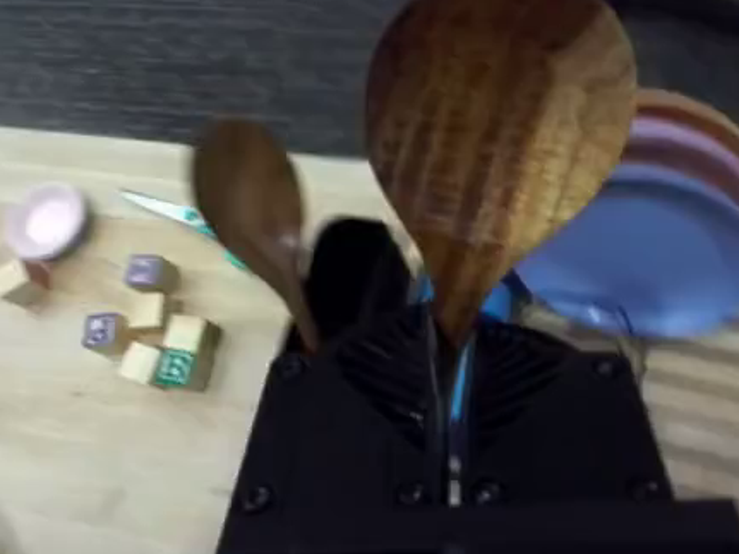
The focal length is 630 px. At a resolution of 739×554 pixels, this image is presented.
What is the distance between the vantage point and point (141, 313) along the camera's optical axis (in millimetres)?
584

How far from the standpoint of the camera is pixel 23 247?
66.4cm

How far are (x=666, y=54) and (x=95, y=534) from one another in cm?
167.5

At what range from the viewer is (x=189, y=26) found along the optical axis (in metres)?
2.00

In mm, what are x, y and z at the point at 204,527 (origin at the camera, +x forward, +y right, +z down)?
(532, -132, 204)

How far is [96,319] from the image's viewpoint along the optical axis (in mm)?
592

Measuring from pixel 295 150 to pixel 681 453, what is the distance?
1443mm

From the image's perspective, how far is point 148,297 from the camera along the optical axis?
58.9cm

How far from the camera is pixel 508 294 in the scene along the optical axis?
18.75 inches

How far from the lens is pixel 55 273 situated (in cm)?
65.9

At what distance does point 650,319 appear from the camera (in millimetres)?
478

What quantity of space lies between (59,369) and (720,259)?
1.889ft

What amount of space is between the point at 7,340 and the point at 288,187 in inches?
15.02

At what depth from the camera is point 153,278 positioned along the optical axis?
0.59m

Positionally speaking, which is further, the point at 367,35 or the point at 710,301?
the point at 367,35

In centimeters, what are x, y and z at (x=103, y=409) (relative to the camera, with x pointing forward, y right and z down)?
(59.3, -23.5, 11.8)

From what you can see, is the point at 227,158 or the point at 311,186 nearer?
the point at 227,158

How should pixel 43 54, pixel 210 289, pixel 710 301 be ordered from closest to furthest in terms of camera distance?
pixel 710 301, pixel 210 289, pixel 43 54

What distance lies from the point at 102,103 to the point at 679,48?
1.66 m

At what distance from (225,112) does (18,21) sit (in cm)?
86.2

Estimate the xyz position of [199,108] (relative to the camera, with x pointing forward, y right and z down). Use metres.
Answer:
(1.873, -0.482, -0.485)

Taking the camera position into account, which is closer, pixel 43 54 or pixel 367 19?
pixel 367 19

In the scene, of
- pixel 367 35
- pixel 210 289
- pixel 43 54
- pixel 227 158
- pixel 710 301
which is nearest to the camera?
pixel 227 158
